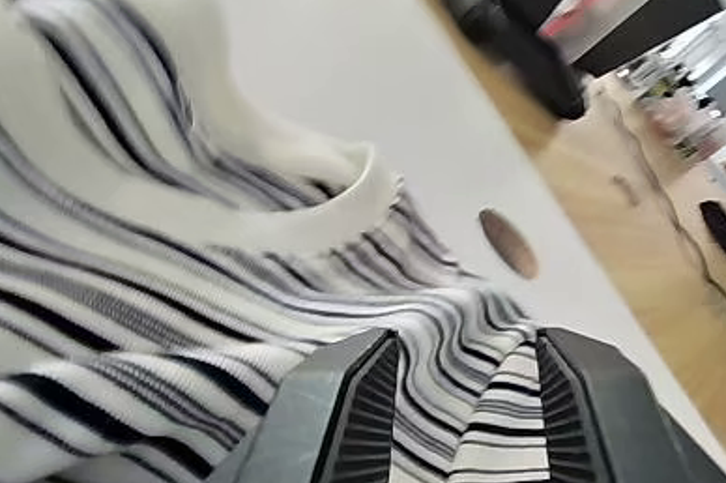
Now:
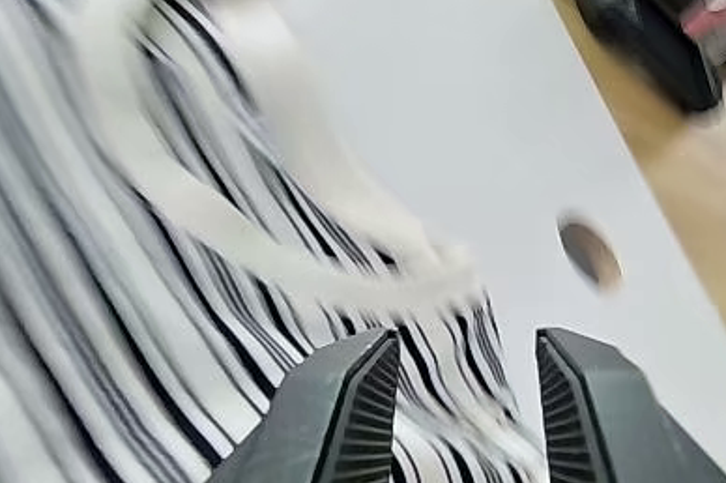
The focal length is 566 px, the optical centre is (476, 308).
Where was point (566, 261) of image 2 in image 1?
[485, 258]
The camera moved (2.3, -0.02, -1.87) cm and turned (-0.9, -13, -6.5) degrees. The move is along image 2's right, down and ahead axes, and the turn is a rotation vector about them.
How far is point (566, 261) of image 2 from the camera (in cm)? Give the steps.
Same point in image 1: (485, 258)
Lens distortion: small
Corrected for the turn = (485, 258) rotated by (0.9, 13, 6.5) degrees = (622, 256)
Shift in x = 622 - 566 = 56 px
Pixels from centre = 622 - 476 = 146 px
Depth = (focal length * move right - pixels from centre * move ahead) / shift = (566 * 2.3 - 146 * (-1.87)) / 56 = (1301.8 - (-273.02)) / 56 = 1574.82 / 56 = 28.1 cm
